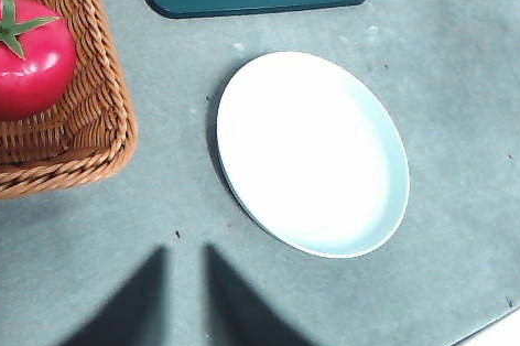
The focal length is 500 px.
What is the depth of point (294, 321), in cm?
37.7
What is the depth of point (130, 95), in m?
0.403
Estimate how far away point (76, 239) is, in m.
0.343
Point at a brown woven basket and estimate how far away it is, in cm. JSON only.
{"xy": [97, 110], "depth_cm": 33.6}
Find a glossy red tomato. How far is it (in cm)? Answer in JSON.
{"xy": [7, 63], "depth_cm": 29.1}
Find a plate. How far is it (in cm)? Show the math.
Pixel: (312, 152)
Opposite edges: (232, 76), (392, 235)
Size in pixels = sqrt((392 - 232)^2 + (235 - 76)^2) = 226 px
Real size: about 19.1 cm
Distance = focal length * real size / size in pixels = 500 * 19.1 / 226 = 42.3 cm
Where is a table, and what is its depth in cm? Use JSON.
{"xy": [156, 194], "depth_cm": 37.7}
